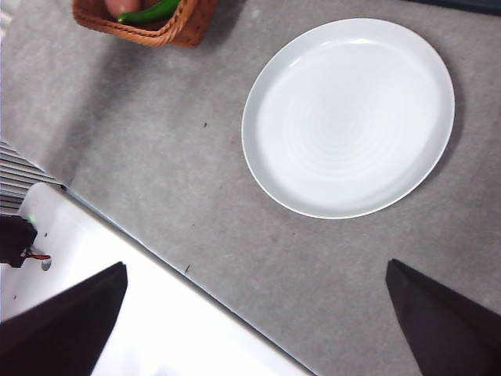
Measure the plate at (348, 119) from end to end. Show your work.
Real size ≈ 18.5 cm
Endpoints: (243, 118), (452, 118)
Apparent size = 452 − 243 = 209 px
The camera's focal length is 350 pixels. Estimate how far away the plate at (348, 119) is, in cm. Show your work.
Distance = focal length × real size ÷ apparent size = 350 × 18.5 ÷ 209 = 31.0 cm
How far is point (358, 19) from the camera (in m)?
0.324
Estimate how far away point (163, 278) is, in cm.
37.8
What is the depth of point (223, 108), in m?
0.389
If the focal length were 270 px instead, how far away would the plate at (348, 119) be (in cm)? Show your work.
Distance = focal length × real size ÷ apparent size = 270 × 18.5 ÷ 209 = 23.9 cm
